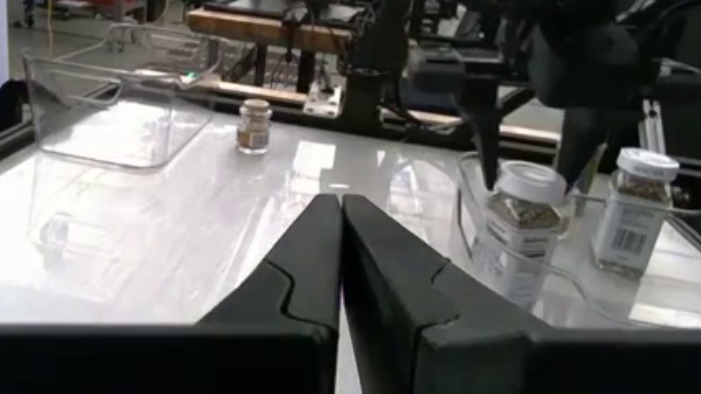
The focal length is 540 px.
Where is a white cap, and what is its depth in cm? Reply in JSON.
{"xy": [528, 180], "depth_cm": 34.7}
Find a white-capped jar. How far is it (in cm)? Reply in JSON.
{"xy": [639, 198], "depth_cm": 46.2}
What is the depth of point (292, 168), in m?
0.61
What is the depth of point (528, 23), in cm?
33.5
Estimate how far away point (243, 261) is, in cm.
42.8
